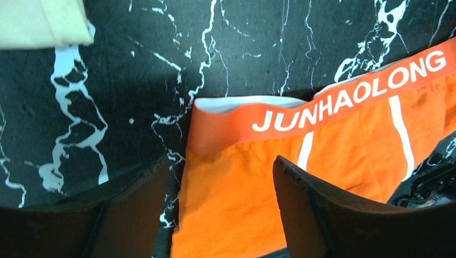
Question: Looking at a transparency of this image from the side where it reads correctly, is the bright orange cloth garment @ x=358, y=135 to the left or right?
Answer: right

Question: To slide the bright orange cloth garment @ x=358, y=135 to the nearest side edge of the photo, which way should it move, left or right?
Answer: right

